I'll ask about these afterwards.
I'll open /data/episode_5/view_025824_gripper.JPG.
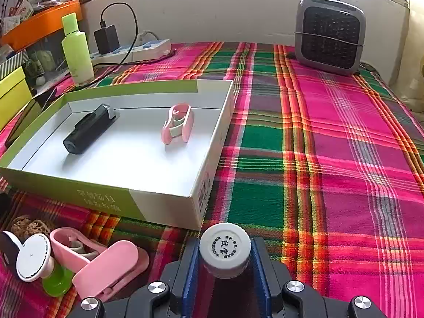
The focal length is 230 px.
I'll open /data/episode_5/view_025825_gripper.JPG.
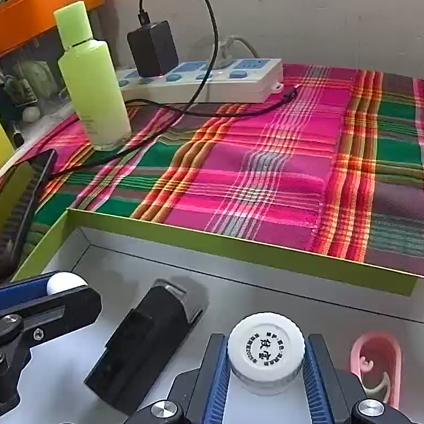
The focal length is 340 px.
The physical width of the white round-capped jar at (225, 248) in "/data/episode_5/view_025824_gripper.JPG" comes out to 1.0 in.
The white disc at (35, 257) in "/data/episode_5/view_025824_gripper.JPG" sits 3.8 in from the camera.
